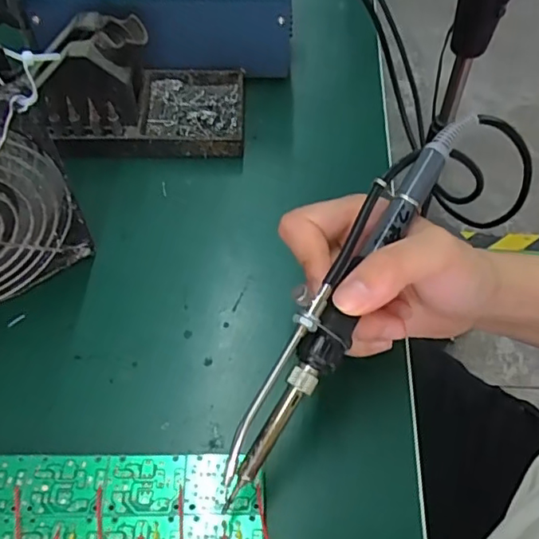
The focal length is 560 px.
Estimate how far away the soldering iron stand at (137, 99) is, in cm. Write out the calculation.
Edges: (35, 83), (243, 83)
Physical size parallel to the image plane ≈ 13.8 cm
Size in pixels = 243 − 35 = 208 px
Depth = focal length × physical size / size in pixels = 560 × 13.8 / 208 = 37.2 cm
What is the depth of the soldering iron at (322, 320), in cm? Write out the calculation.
Edges: (442, 128), (225, 507)
Physical size parallel to the image plane ≈ 19.1 cm
Size in pixels = √((442 − 225)² + (507 − 128)²) = 437 px
Depth = focal length × physical size / size in pixels = 560 × 19.1 / 437 = 24.5 cm
